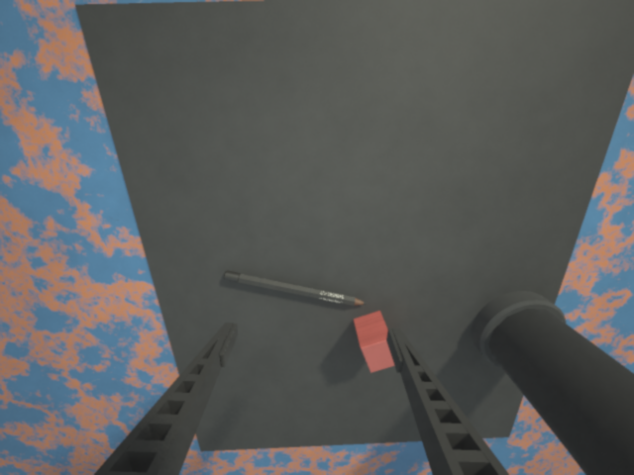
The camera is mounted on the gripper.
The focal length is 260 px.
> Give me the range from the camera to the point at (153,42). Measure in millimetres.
Its depth is about 195 mm.
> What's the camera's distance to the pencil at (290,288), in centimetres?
It's roughly 26.1 cm from the lens.
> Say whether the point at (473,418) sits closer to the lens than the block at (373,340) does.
no
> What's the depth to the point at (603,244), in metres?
I'd say 0.265 m.
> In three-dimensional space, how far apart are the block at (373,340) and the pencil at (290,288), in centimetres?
Approximately 9.4 cm.
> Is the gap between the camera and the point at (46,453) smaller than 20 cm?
no
